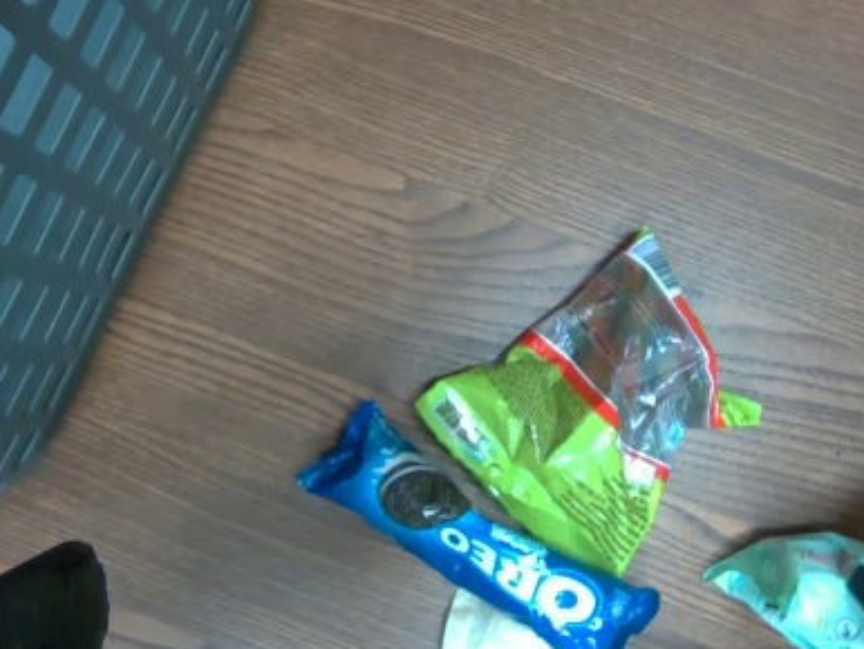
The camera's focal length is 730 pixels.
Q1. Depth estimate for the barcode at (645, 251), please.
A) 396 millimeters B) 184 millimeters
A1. A

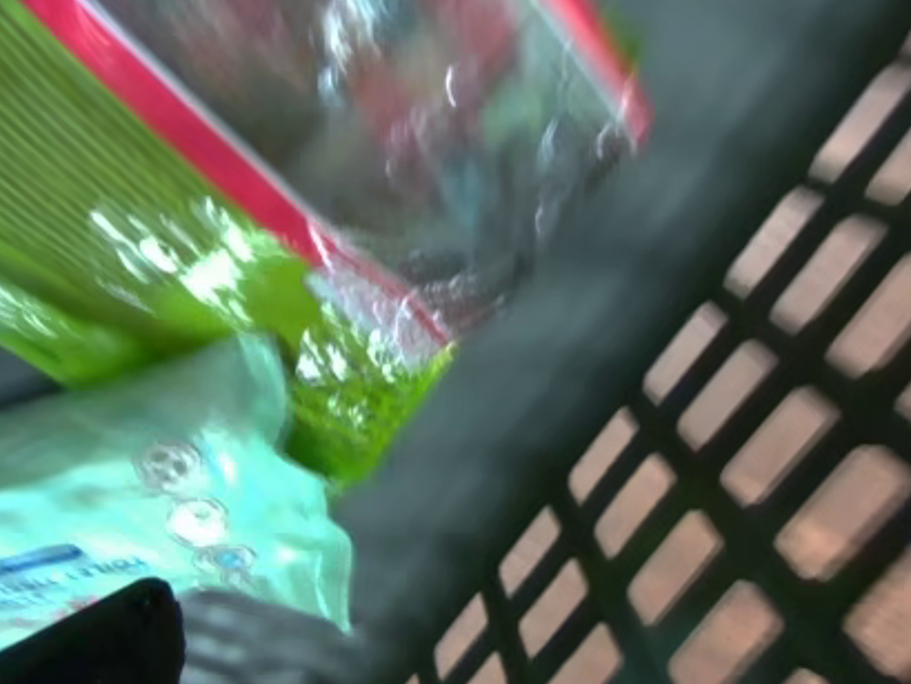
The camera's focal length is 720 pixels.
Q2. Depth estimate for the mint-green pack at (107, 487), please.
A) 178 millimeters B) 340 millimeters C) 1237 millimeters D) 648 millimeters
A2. A

